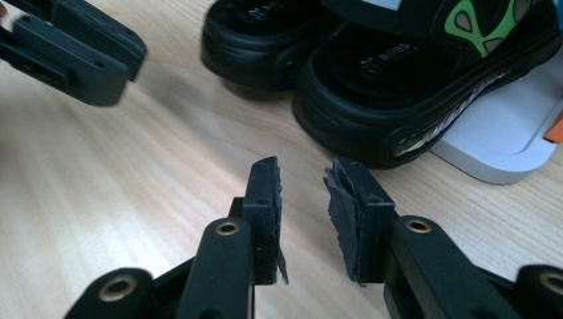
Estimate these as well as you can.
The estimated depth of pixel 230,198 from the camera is 15.4cm.
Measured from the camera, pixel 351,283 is 12.7cm away.
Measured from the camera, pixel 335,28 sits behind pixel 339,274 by 2.9cm.
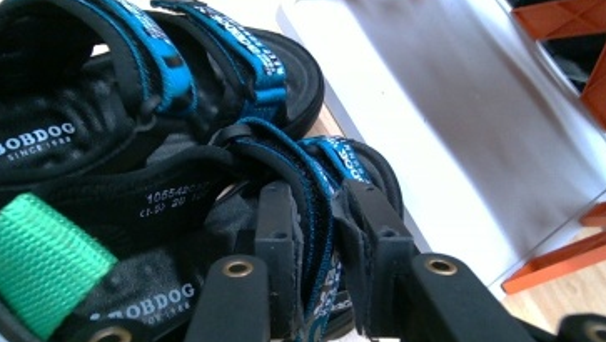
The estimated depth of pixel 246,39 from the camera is 15.6cm.
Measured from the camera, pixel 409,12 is 30.6cm away.
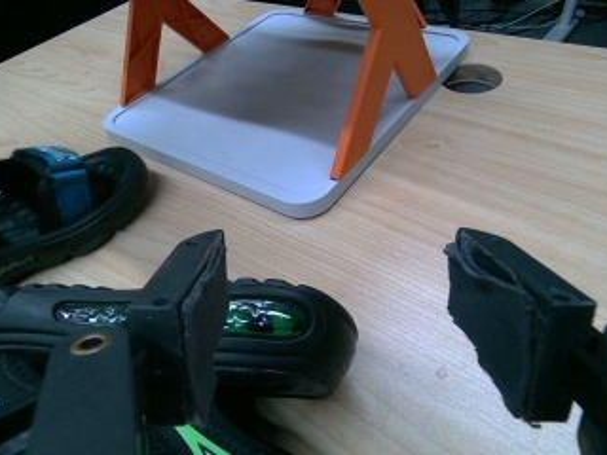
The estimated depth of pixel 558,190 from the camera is 24.8cm.
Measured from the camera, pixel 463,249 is 9.5cm away.
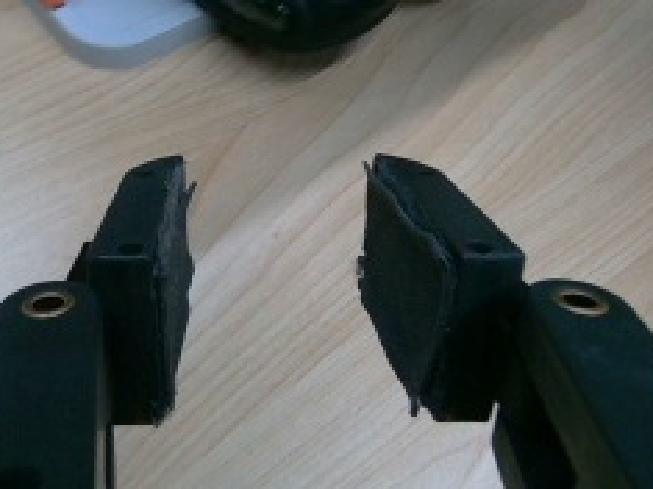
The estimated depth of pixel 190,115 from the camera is 22.2cm.
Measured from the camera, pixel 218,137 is 22.1cm away.
